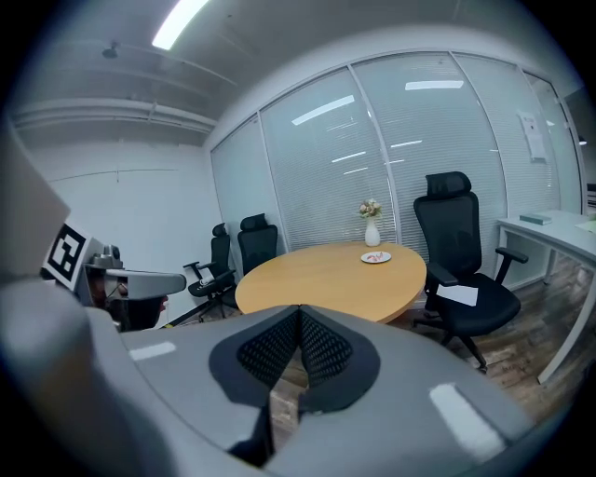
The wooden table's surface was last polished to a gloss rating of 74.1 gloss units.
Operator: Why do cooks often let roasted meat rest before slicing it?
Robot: Resting helps the meat hold on to its juices when it is cut.
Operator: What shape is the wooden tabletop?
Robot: Rounded, like an oval
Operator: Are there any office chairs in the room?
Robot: Yes, there are black office chairs in the room.
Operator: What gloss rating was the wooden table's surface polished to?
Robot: 74.1 gloss units
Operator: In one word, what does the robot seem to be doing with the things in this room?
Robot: Approaching
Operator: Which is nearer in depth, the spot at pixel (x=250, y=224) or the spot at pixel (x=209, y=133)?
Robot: the spot at pixel (x=250, y=224)
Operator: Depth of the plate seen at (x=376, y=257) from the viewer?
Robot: approx. 0.67 metres
